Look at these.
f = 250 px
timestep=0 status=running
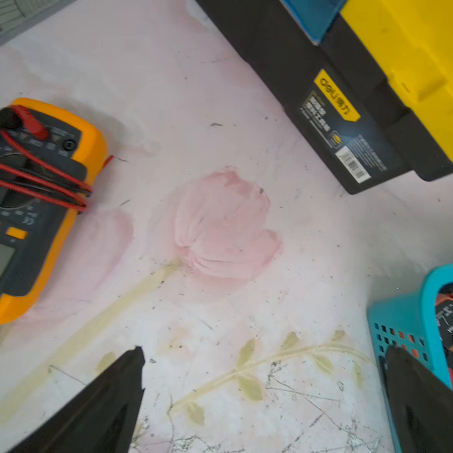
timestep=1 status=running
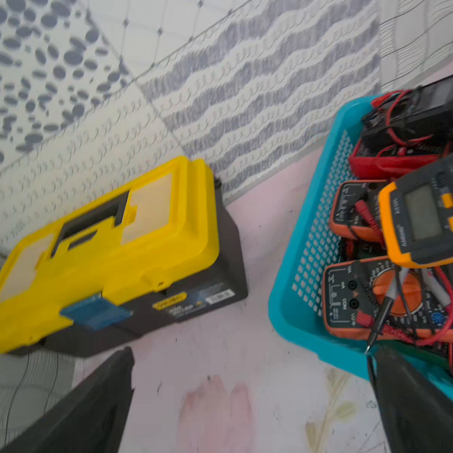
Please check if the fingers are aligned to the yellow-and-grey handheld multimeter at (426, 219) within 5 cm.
no
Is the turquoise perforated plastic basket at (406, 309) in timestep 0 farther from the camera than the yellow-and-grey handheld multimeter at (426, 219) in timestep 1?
yes
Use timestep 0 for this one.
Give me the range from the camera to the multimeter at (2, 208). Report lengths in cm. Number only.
16.6
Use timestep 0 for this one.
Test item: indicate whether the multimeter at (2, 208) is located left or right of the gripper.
left
